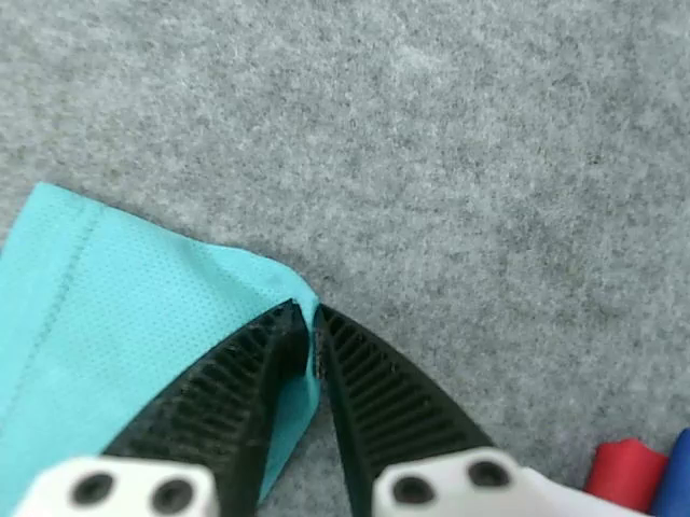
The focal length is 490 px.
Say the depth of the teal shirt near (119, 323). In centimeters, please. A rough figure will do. 12 centimeters
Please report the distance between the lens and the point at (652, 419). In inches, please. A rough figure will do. 5 inches
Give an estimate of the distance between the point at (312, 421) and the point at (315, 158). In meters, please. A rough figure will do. 0.07 meters
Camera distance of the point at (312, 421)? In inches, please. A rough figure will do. 5 inches
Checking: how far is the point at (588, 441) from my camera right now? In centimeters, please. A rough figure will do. 13 centimeters
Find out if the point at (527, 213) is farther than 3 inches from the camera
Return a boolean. True
